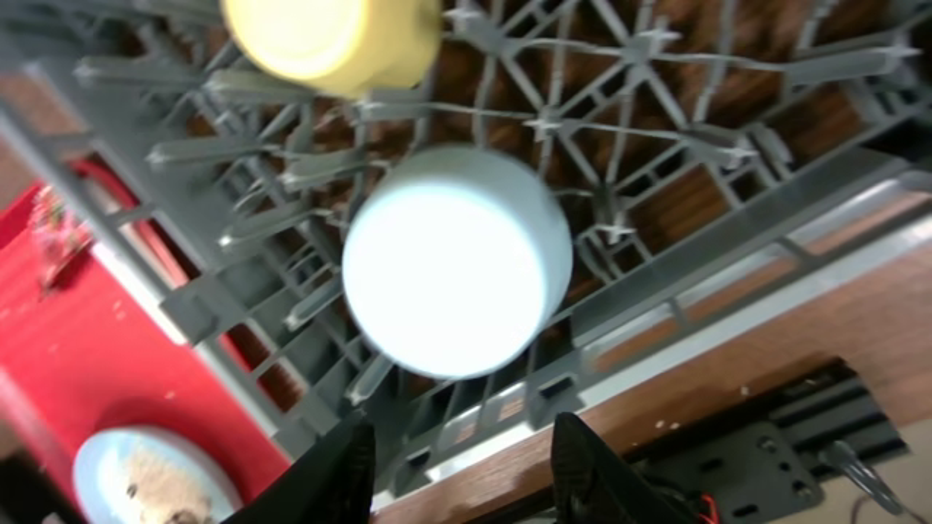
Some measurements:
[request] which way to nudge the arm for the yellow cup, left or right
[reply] left
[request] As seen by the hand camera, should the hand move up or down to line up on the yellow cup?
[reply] up
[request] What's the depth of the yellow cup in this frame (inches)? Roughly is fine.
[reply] 7
